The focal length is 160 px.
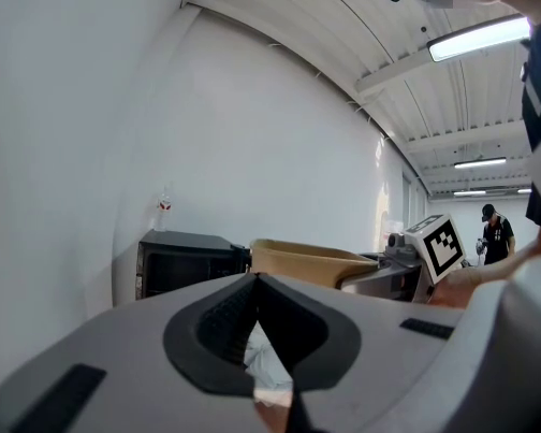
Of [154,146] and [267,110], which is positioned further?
[267,110]

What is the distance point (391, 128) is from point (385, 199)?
110.2 centimetres

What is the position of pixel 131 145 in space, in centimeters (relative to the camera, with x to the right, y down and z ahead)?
(-69.0, -33.9, 58.7)

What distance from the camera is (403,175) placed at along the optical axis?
9.150 ft

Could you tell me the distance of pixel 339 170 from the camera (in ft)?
4.994

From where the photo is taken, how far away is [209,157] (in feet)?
2.778

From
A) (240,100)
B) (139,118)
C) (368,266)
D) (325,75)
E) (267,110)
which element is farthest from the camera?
(325,75)

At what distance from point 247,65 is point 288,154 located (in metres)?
0.779

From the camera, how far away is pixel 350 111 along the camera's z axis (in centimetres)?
166.8

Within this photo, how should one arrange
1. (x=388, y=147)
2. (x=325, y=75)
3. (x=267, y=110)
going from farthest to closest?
(x=388, y=147) > (x=325, y=75) > (x=267, y=110)

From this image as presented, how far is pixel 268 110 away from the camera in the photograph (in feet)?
3.420

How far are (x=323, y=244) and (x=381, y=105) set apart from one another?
82.07 inches

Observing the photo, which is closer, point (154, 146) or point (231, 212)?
point (154, 146)

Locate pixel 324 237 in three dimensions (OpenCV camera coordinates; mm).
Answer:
(482, 195, 1434)

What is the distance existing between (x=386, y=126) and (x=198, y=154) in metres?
2.613

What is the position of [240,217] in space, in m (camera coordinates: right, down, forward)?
(-0.180, 0.008, 0.984)

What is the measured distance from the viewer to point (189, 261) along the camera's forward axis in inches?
27.52

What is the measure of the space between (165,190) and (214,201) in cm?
27.5

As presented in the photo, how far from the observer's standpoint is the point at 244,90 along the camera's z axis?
0.923 meters

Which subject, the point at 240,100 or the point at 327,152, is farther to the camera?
the point at 327,152

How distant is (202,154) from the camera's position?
821 mm

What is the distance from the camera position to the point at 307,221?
1.301m

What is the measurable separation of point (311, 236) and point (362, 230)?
2.908ft
